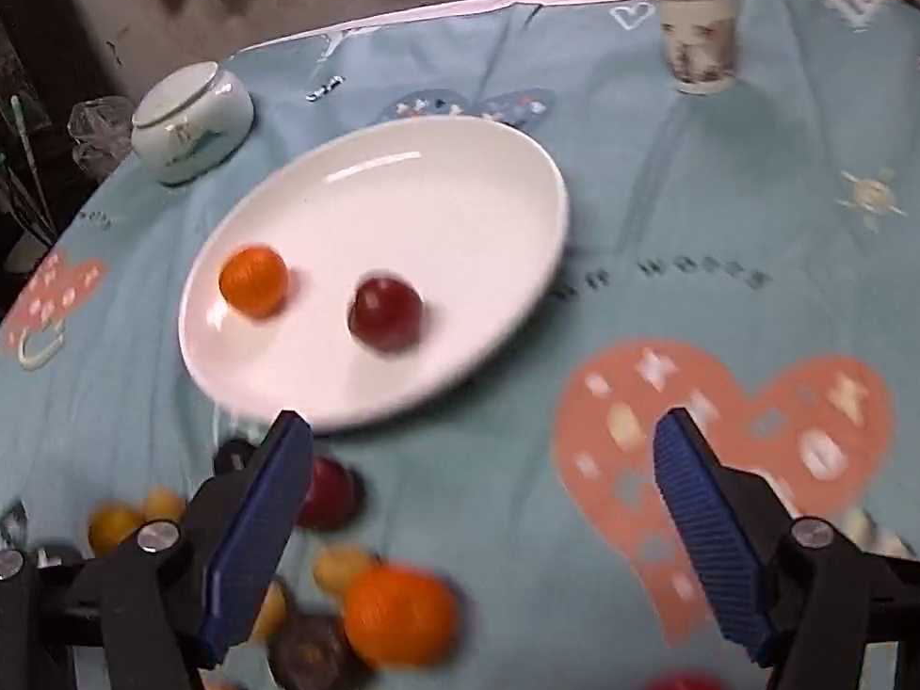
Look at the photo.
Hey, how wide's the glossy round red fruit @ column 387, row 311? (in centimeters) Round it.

4 cm

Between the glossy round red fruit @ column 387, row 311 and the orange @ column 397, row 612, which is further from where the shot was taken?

the glossy round red fruit

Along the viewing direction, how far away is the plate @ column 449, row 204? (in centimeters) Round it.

39 cm

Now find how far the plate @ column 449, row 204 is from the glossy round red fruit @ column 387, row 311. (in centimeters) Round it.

12 cm

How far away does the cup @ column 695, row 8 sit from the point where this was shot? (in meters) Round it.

0.36 m

